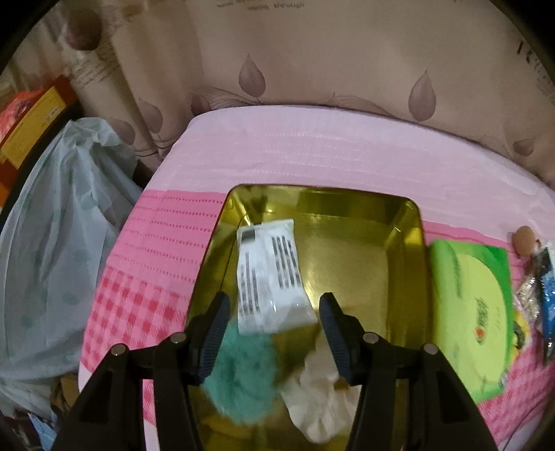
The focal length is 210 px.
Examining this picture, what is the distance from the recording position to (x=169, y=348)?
6.7 centimetres

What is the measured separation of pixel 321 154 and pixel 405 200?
0.142 metres

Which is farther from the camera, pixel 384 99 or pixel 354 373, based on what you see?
pixel 384 99

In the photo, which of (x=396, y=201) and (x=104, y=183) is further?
(x=104, y=183)

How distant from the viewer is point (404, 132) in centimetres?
26.4

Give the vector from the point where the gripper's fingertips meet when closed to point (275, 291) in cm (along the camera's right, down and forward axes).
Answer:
(0.1, 0.7, 3.1)

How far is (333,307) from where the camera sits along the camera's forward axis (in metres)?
0.101

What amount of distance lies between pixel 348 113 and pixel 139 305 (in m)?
0.416

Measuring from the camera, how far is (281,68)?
26.4cm

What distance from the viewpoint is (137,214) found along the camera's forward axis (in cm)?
27.2

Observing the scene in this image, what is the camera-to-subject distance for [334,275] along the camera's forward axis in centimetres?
18.7

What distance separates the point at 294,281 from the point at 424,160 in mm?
258

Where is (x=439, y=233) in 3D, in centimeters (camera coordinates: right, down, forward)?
(18.6, -0.5, 18.6)

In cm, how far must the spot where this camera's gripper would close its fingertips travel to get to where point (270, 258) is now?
5.0

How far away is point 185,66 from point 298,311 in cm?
45.5

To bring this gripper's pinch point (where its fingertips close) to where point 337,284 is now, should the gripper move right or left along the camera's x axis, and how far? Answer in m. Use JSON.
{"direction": "right", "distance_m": 0.058}

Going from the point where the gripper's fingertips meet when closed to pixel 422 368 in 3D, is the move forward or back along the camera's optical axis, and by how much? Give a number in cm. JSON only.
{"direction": "back", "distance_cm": 7.7}

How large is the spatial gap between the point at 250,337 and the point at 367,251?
0.132m

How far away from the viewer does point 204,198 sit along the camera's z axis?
0.260 metres

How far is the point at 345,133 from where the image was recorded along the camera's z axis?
278 mm

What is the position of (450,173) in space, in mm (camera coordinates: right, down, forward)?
(257, -94, 219)

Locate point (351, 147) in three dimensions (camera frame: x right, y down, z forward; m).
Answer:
(0.108, -0.126, 0.263)

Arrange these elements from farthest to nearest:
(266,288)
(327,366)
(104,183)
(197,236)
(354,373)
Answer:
1. (104,183)
2. (197,236)
3. (266,288)
4. (327,366)
5. (354,373)

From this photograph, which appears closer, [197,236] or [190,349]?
[190,349]

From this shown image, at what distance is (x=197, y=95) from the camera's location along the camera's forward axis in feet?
1.201

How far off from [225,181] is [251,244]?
0.402 feet

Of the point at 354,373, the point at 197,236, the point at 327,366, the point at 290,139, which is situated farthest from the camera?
the point at 290,139
